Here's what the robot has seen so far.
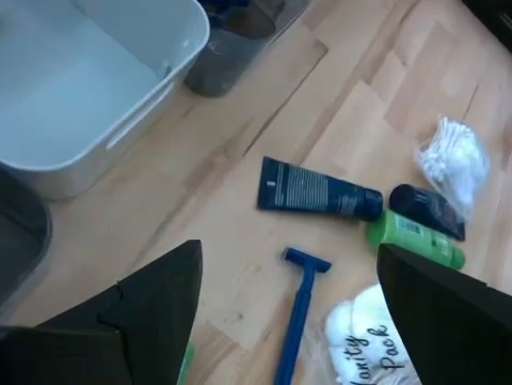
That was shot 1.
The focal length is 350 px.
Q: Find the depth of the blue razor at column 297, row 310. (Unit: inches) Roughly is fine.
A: 10 inches
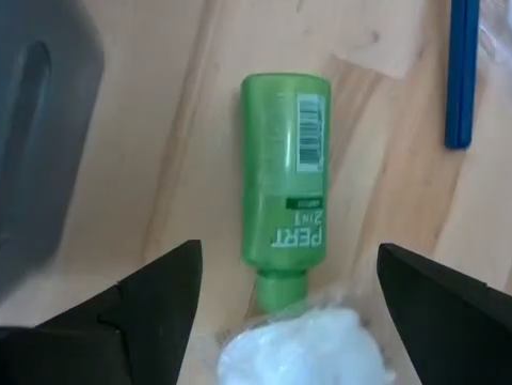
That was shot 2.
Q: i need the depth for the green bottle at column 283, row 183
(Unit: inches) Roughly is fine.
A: 5 inches
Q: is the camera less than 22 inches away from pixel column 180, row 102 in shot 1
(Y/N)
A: Y
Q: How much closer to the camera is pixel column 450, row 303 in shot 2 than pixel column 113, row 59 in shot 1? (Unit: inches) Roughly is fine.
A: 7 inches
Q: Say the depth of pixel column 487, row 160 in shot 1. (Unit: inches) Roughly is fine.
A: 15 inches
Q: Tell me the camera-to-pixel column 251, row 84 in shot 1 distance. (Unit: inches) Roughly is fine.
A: 12 inches
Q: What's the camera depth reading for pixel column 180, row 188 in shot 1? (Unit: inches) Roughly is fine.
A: 10 inches
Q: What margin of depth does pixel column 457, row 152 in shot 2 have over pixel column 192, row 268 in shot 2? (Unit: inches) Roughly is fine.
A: 3 inches
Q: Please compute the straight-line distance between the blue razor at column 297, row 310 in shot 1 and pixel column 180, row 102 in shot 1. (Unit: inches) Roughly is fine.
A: 7 inches
